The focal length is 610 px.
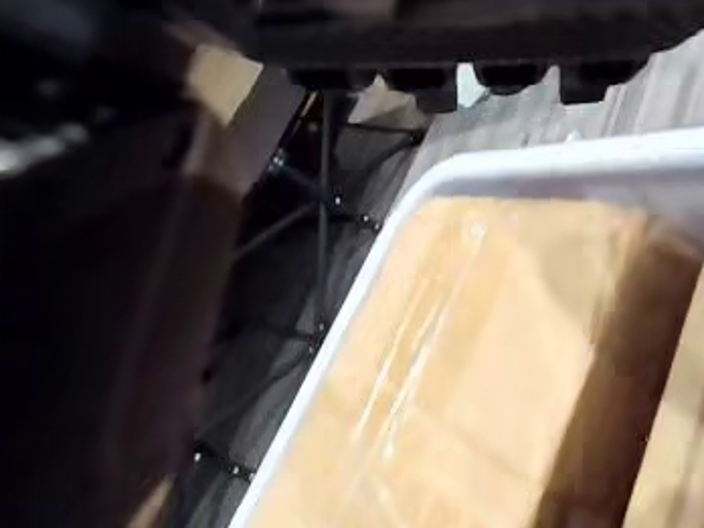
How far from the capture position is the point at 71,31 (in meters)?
0.054

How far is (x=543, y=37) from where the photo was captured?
2.47 inches

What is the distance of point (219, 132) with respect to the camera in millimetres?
66

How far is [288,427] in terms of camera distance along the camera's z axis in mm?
314

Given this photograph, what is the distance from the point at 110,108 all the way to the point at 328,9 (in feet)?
0.073

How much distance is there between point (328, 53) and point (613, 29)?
3.1 cm

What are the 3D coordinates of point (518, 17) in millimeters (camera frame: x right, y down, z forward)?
(17, -25, 59)

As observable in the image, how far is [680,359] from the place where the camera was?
6.80 inches

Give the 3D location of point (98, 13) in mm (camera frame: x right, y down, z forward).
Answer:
(-23, -23, 55)

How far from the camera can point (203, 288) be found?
2.90 inches

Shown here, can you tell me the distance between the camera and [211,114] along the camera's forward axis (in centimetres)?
6.4

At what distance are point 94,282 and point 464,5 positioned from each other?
4.4cm

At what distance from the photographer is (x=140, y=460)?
0.078 metres

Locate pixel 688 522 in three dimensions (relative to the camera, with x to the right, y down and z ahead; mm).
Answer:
(84, 65, 155)

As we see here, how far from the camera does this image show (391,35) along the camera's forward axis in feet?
0.202
